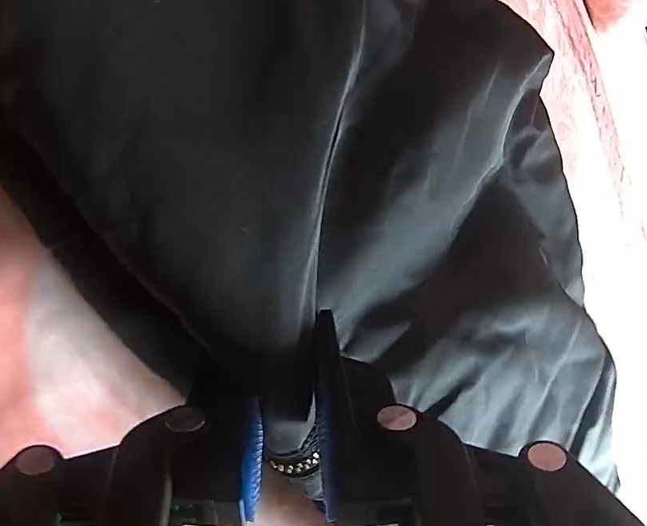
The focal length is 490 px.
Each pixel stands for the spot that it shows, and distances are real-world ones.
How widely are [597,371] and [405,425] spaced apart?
0.766 feet

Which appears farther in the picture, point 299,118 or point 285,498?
point 285,498

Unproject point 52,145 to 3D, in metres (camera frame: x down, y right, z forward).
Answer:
(-0.025, -0.061, 0.096)

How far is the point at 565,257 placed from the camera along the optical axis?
255 millimetres

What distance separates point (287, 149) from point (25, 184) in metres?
0.067

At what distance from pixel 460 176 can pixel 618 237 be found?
411 mm

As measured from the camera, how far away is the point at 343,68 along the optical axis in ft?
0.450

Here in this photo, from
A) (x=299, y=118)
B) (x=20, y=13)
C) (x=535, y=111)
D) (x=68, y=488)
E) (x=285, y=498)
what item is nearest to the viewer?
(x=68, y=488)

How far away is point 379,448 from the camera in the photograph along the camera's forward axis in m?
0.078

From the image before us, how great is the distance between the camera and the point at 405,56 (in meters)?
0.174

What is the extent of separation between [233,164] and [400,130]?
73 millimetres

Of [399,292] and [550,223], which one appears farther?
[550,223]

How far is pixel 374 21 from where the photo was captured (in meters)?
0.161

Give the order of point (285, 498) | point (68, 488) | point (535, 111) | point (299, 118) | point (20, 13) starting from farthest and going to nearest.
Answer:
point (535, 111) → point (285, 498) → point (299, 118) → point (20, 13) → point (68, 488)

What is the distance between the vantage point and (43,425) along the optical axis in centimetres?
10.3

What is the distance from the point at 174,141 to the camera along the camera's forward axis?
10.8 cm

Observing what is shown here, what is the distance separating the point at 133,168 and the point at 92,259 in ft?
0.091

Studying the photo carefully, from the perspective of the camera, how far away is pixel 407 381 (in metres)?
0.154

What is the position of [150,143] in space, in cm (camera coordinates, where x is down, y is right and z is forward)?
(-2.7, -3.9, 10.5)

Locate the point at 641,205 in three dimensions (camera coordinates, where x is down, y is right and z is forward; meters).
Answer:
(-0.068, 0.466, 0.605)

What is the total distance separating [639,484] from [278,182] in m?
0.806

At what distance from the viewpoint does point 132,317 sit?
0.121 metres

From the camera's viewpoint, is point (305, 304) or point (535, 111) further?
point (535, 111)
